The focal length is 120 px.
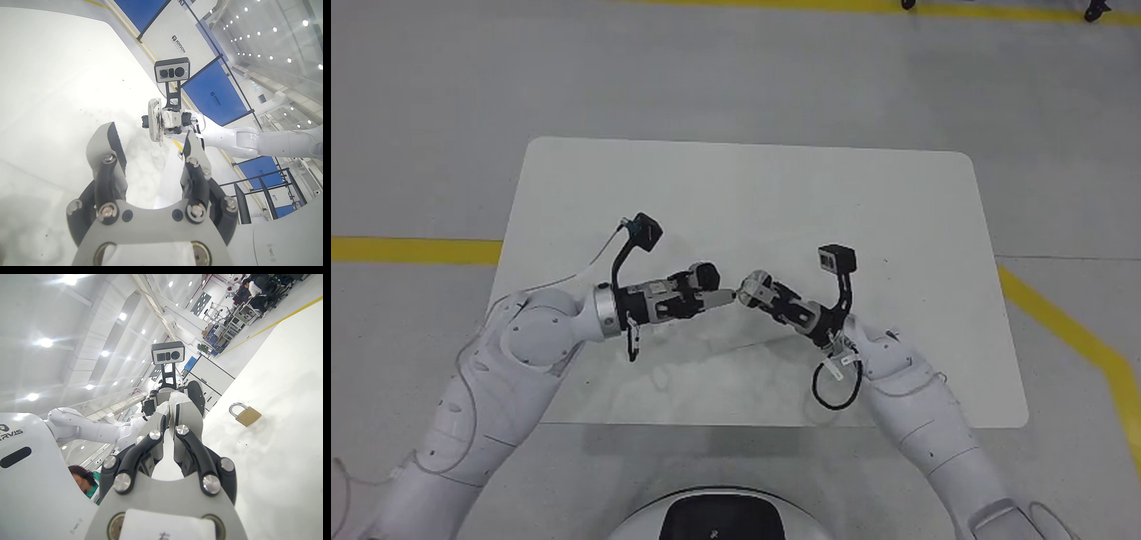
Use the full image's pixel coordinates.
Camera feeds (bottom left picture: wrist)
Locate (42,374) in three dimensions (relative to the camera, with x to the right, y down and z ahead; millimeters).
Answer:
(-3097, -647, 2809)

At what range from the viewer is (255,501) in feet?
0.543

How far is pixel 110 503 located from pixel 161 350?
0.236 metres

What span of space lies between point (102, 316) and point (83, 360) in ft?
4.457

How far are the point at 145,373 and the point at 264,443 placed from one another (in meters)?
6.839

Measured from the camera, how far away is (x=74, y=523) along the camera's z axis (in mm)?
263

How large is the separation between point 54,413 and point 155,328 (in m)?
6.378

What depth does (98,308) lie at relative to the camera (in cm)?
288.4

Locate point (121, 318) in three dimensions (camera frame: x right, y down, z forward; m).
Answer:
(-1.383, -2.701, 3.823)

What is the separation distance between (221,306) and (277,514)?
7.968 m

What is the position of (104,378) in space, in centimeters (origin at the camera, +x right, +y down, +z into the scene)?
(-239.8, -89.5, 484.9)

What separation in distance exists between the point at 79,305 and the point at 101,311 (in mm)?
587

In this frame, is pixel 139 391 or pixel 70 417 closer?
pixel 70 417

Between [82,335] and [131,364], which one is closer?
[82,335]

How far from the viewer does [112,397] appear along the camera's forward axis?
6126 mm

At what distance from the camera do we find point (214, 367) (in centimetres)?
267.6

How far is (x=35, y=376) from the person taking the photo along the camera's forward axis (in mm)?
2689

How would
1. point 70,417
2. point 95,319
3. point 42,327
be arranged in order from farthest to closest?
1. point 95,319
2. point 42,327
3. point 70,417

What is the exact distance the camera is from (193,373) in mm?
2738

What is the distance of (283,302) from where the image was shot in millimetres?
3008

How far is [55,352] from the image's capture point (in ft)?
9.194

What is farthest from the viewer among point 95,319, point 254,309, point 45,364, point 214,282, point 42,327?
point 214,282
